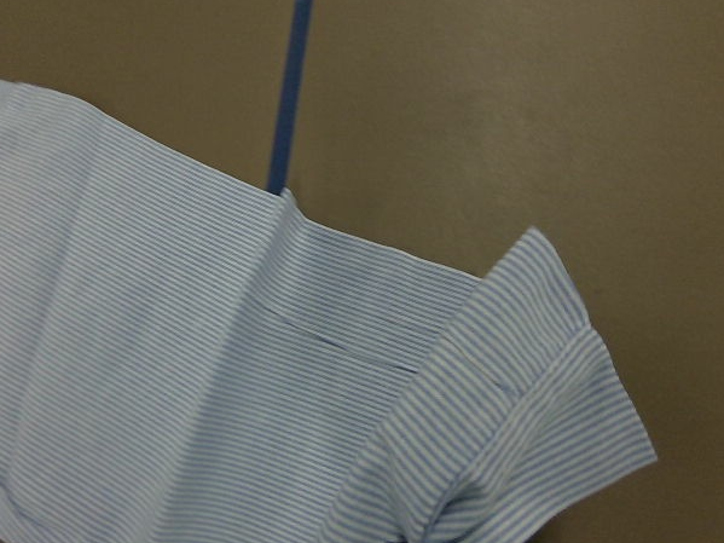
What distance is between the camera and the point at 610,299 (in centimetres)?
25.5

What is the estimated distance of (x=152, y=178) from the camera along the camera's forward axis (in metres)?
0.301

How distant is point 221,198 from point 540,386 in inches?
7.72

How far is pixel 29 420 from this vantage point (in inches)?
10.80

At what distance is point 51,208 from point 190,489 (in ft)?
0.552

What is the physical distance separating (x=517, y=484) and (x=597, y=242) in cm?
14.7

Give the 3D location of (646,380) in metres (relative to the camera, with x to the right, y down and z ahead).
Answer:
(0.125, 0.048, 0.244)

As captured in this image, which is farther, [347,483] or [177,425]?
[177,425]

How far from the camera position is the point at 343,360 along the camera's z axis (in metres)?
0.263

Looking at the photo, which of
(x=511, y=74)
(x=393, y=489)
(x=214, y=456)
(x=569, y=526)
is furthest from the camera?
(x=511, y=74)

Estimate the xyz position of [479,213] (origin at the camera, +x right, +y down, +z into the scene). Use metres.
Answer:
(0.058, -0.029, 0.274)

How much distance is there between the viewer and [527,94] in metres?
0.287

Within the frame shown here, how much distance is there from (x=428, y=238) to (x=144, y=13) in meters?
0.218

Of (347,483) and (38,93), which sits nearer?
(347,483)

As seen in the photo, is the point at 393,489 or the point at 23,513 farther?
the point at 23,513

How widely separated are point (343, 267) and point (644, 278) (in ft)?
0.460

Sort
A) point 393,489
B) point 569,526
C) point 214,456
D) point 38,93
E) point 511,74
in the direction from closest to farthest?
1. point 393,489
2. point 569,526
3. point 214,456
4. point 511,74
5. point 38,93

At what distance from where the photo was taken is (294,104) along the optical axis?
0.302 metres

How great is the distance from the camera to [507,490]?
0.505 feet

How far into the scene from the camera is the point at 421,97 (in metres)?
0.294

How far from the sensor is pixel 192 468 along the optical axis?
0.842 ft

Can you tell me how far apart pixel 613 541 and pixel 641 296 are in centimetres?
10.6

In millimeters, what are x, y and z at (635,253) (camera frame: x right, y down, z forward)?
(127, -8, 259)
